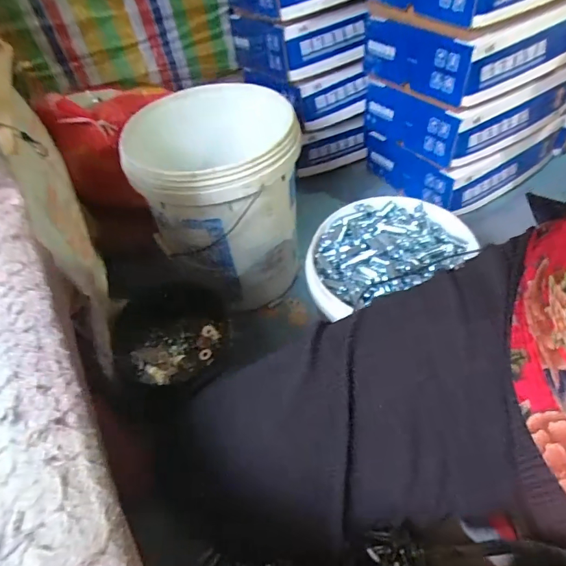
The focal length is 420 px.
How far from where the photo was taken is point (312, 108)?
1060 mm

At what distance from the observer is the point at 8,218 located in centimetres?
36.2

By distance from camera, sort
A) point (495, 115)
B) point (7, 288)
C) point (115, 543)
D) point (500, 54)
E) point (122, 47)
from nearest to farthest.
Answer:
point (115, 543) → point (7, 288) → point (500, 54) → point (495, 115) → point (122, 47)

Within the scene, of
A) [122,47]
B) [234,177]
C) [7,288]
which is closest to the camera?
[7,288]

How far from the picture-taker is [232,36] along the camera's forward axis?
116.3cm

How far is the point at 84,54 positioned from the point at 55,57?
72 mm

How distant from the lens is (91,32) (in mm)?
1038

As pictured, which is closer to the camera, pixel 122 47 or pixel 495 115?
pixel 495 115

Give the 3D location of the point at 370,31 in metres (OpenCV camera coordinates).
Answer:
(0.203, -0.586, 0.977)

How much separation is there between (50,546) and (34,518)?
0.017 meters

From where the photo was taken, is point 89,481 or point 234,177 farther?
point 234,177

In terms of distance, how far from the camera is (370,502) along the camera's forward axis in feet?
1.066

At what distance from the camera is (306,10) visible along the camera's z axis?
0.891 meters

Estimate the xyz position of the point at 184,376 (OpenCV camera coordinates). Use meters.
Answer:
(-0.166, 0.156, 0.695)

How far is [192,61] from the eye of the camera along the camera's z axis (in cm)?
121.3

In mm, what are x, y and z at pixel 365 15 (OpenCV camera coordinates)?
(187, -611, 956)

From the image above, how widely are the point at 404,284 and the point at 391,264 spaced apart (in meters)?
0.042

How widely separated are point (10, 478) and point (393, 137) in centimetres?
101.5

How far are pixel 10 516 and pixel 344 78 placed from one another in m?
1.089

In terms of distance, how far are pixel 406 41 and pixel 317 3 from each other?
209 millimetres

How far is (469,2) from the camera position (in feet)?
2.282

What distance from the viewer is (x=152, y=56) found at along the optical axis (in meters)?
1.148
